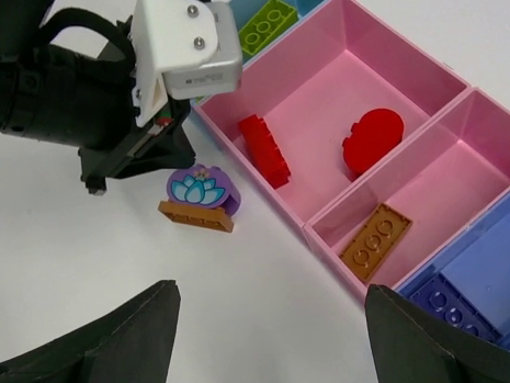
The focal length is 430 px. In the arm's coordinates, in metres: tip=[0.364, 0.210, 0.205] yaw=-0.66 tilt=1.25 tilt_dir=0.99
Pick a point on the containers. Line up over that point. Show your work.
Containers: pixel (405, 44)
Going straight down, the gripper lands at: (329, 360)
Gap right in the image ~ 0.081 m
Gap up in the image ~ 0.236 m
Image right, in the arm's axes = (cos(yaw), sin(yaw)) = (cos(-0.66), sin(-0.66)) = (0.790, -0.613)
Image up, in the arm's axes = (-sin(yaw), cos(yaw)) = (0.613, 0.790)
Move = gap right * image right + gap up * image up = 0.081 * (0.790, -0.613) + 0.236 * (0.613, 0.790) = (0.209, 0.137) m
Goal = tip + move = (0.364, 0.210) + (0.209, 0.137) = (0.573, 0.347) m
Distance to move = sqrt(0.209**2 + 0.137**2) = 0.250 m
Already lined up (within 0.02 m)? 0.250 >= 0.02, so no
